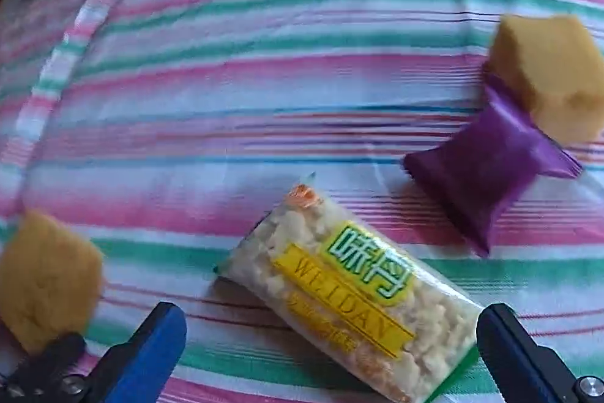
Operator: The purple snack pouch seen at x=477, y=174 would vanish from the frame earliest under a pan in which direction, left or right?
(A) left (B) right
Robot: (A) left
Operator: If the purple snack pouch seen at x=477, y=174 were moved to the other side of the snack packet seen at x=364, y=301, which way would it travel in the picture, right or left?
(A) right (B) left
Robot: (B) left
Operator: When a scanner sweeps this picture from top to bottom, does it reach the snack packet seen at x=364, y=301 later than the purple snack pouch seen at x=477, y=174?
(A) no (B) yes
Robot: (B) yes
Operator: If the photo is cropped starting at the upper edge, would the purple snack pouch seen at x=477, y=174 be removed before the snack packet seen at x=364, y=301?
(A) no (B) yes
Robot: (B) yes
